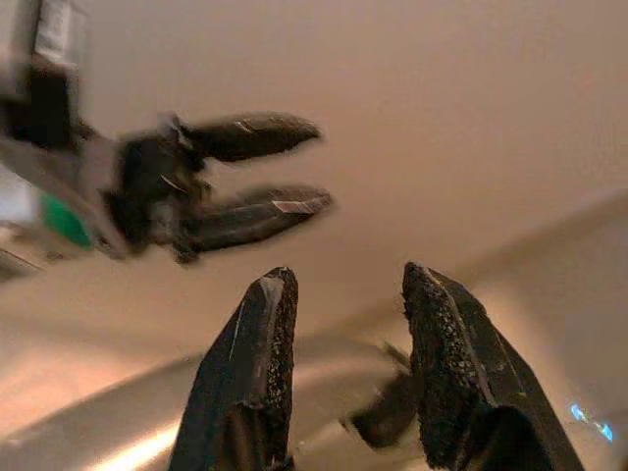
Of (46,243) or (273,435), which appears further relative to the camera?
(46,243)

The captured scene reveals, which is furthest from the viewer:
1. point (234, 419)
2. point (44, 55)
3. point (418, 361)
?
point (44, 55)

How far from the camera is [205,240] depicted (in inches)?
7.58

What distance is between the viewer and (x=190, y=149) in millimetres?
210

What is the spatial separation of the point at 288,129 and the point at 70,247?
133 millimetres

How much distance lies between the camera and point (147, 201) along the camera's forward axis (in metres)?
0.19

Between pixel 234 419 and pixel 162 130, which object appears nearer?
pixel 234 419

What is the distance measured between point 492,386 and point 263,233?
13.9cm

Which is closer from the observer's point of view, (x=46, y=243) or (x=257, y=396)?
(x=257, y=396)

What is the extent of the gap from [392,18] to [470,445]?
1.027 feet

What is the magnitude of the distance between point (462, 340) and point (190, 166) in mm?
167

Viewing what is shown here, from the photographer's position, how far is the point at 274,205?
19.2 centimetres

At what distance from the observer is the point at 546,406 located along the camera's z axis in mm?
64

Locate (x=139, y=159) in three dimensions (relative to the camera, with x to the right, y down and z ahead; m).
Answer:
(-0.085, -0.035, 0.194)

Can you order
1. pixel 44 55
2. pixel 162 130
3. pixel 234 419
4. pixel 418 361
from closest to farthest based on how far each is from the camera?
pixel 234 419 < pixel 418 361 < pixel 44 55 < pixel 162 130

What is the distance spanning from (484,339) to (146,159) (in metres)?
0.17

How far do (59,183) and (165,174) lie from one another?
0.157 feet

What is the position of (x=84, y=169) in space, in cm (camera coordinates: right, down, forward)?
(-10.6, -2.9, 18.3)

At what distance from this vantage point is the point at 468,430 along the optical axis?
6.9 cm

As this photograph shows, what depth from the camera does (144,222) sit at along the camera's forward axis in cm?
19.3

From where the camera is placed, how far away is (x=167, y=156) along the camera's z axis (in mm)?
193

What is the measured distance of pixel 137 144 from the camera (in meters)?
0.20

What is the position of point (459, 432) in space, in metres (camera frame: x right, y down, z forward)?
(0.026, 0.036, 0.070)
